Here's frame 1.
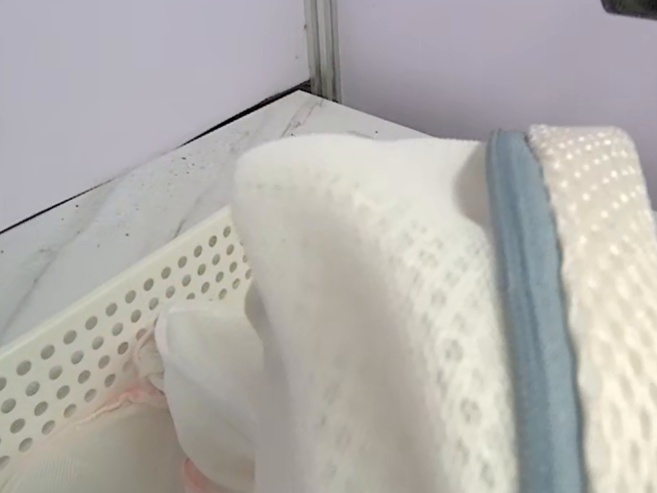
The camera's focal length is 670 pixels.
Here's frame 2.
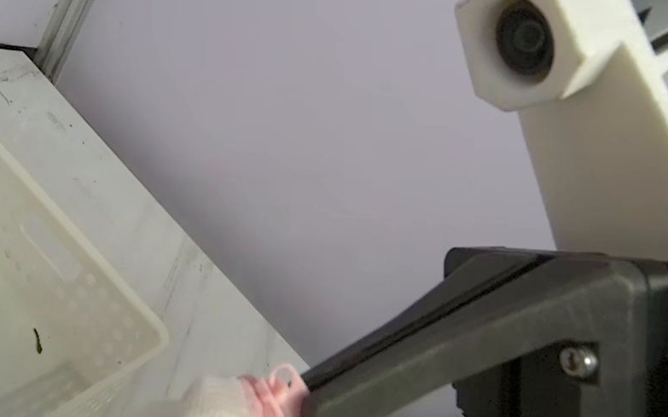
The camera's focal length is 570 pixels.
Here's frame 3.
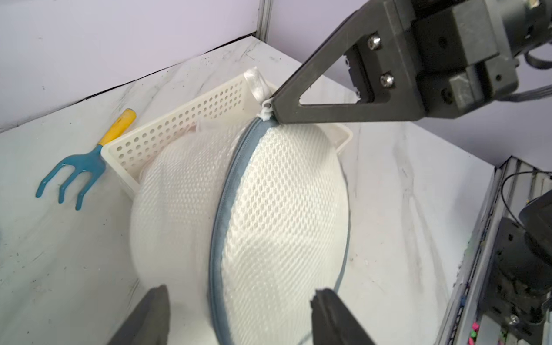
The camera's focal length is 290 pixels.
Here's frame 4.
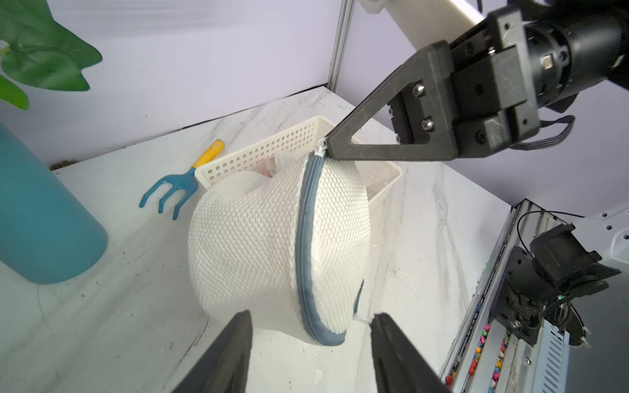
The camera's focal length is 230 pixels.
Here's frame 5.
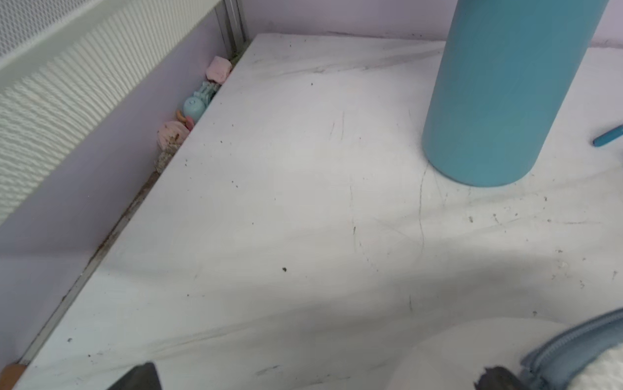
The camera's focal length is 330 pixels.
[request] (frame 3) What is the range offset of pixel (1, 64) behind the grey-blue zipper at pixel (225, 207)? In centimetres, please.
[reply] I'd say 26.5 cm.
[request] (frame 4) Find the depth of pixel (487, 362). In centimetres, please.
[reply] About 37.1 cm from the camera.
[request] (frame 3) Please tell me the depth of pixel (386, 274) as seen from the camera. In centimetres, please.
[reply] Somewhere near 47.0 cm.
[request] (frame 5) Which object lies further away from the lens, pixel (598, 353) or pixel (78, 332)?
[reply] Pixel (78, 332) lies farther out.
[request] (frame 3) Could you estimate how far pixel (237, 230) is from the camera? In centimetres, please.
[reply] Its depth is about 16.3 cm.
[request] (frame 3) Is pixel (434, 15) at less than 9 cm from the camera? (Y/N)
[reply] N
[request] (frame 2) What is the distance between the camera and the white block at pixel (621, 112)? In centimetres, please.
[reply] The white block at pixel (621, 112) sits about 15.6 cm away.
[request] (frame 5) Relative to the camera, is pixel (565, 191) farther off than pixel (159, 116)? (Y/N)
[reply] N
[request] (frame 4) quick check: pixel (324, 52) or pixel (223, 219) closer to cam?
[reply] The nearer one is pixel (223, 219).
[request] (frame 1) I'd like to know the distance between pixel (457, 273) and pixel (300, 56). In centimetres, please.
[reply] I get 88.7 cm.
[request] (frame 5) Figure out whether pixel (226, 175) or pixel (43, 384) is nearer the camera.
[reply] Pretty sure it's pixel (43, 384).
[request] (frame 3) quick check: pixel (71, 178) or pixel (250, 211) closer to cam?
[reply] The closer one is pixel (250, 211).
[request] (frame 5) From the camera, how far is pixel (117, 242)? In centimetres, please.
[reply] The depth is 30.3 cm.
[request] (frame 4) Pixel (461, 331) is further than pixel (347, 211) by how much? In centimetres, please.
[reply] Pixel (461, 331) sits 22.8 cm further back.
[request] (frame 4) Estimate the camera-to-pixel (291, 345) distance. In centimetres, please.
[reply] It's roughly 33.8 cm from the lens.
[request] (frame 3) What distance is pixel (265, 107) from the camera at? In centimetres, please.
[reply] That's 17.4 cm.
